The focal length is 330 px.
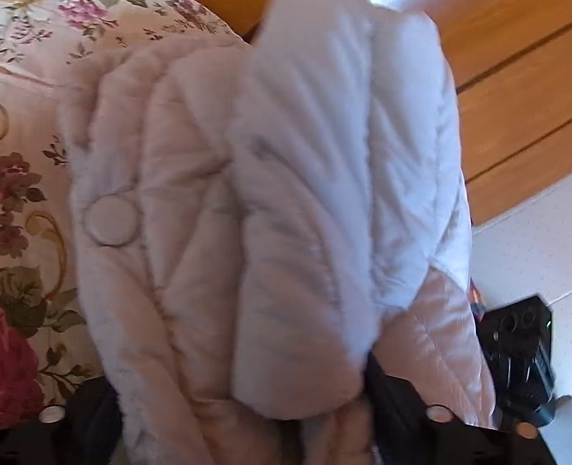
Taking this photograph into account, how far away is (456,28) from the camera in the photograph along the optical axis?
48.3 cm

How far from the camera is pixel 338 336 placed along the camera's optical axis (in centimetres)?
8.1

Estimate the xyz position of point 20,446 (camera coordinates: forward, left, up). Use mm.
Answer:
(45, 60, -48)

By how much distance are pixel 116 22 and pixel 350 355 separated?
0.31m

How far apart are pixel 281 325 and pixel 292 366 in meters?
0.01

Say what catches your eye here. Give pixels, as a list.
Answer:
- polished wooden wardrobe [517, 11]
- small pale quilted puffer jacket [247, 227]

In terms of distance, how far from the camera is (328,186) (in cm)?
8.2

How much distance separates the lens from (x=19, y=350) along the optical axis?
0.08 m

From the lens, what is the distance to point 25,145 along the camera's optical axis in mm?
120

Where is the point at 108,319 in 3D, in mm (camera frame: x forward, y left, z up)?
(79, 48, -23)

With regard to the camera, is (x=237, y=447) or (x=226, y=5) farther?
(x=226, y=5)

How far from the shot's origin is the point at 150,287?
0.279 feet

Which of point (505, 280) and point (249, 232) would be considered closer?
point (249, 232)

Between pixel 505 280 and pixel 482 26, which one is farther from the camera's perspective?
pixel 505 280

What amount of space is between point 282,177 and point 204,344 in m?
0.05

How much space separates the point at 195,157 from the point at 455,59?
0.68 metres

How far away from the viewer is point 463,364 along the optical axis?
0.350 ft

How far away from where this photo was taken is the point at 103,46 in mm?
196
